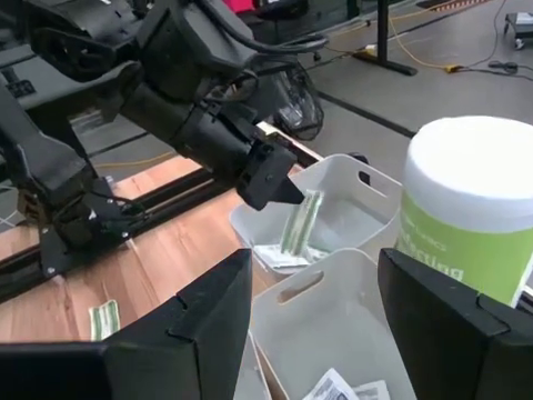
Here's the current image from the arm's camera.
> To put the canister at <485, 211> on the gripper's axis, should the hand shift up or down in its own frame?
Down.
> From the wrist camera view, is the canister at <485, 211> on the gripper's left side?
No.
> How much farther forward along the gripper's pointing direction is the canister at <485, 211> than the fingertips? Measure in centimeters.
11.5 cm.
